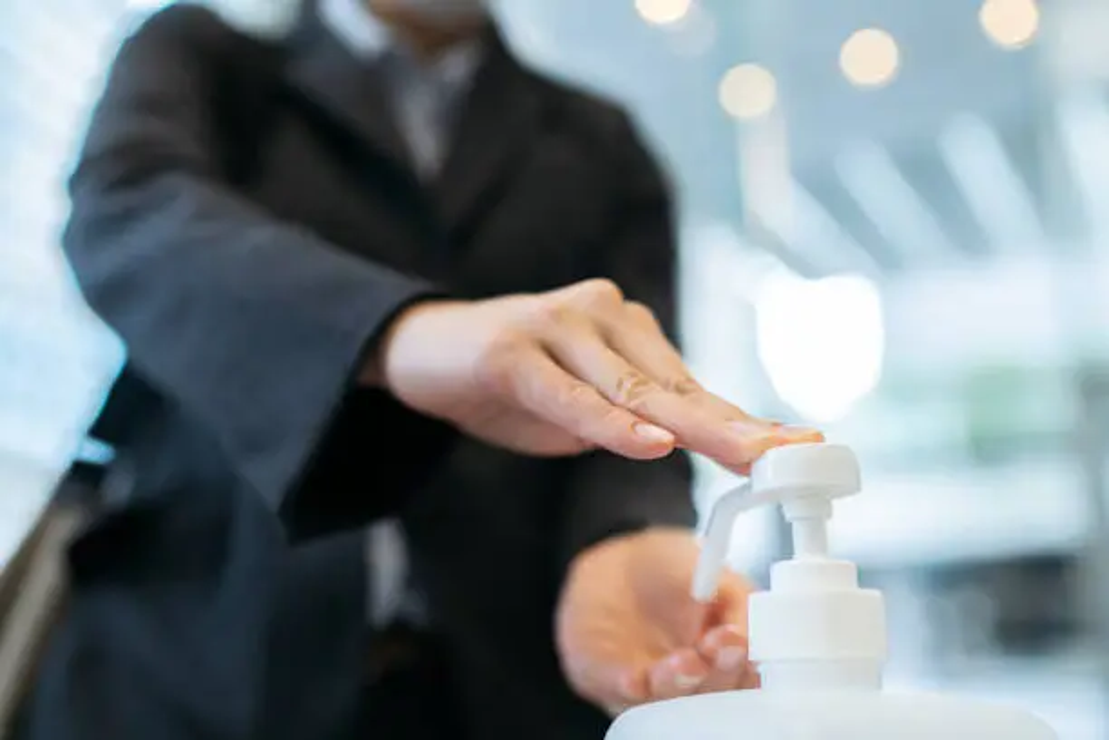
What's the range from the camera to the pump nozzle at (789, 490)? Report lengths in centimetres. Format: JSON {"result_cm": 55.4}
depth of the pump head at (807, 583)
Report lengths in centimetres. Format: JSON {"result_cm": 56.3}
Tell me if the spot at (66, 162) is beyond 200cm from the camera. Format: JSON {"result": false}
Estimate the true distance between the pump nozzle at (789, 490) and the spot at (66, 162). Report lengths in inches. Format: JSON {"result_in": 14.7}
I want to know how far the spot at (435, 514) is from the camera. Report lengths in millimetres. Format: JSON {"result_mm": 799}
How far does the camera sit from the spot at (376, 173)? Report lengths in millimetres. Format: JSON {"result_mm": 815}
